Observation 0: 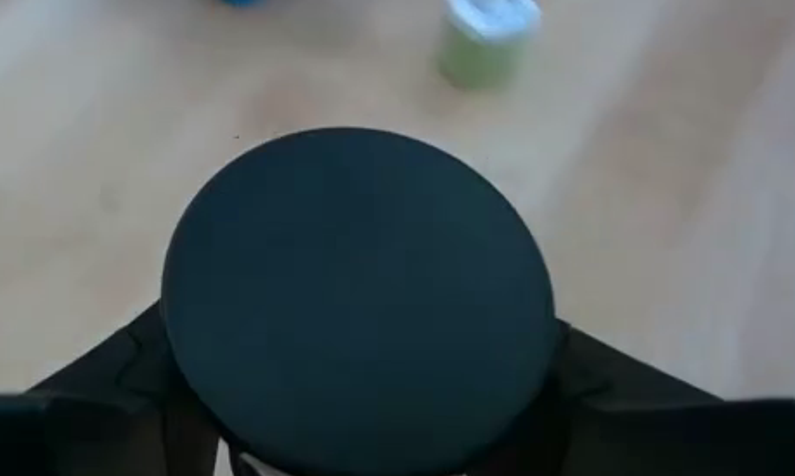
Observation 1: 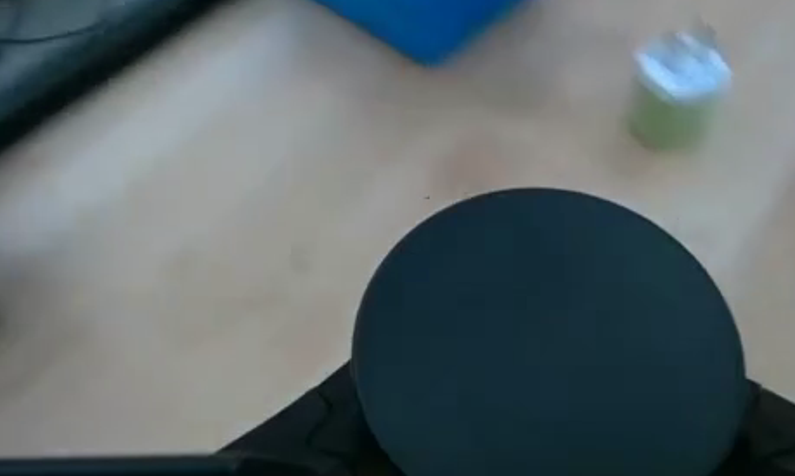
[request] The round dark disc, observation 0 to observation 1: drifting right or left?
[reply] right
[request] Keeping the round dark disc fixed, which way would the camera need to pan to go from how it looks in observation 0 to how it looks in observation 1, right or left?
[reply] left
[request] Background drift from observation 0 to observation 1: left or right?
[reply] right
